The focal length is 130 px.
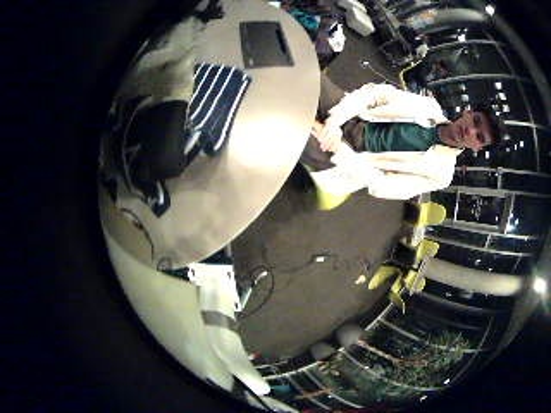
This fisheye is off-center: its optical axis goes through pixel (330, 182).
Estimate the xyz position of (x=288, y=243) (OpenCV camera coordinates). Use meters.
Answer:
(-0.377, 0.547, 1.053)

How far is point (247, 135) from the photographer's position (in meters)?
0.228

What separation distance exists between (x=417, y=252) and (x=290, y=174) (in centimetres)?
293.4

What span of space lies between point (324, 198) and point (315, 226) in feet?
1.909

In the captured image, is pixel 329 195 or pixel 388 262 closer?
pixel 329 195

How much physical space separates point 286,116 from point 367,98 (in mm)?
457

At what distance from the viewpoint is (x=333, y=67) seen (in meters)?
1.210

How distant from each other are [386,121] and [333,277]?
67.62 inches

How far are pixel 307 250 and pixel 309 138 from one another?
1085 millimetres

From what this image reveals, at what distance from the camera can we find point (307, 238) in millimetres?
1162

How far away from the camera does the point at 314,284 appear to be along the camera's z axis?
1.224 m

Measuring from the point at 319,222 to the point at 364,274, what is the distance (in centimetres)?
137.5

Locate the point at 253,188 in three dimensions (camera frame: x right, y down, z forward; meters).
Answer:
(-0.159, 0.013, 0.244)

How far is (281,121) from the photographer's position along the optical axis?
0.887 feet

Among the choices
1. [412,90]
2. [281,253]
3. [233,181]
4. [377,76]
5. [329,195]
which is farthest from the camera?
[377,76]

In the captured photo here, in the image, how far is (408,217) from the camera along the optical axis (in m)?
2.330

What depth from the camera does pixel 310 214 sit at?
1176 mm

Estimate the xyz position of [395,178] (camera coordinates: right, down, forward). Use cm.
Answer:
(28.4, -1.7, 53.6)

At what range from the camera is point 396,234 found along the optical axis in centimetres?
231.8

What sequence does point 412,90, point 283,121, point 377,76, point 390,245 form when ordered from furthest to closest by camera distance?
point 390,245 > point 377,76 > point 412,90 > point 283,121

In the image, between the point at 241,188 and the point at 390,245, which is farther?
the point at 390,245

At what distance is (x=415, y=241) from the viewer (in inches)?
107.23

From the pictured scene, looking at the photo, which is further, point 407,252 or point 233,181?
point 407,252
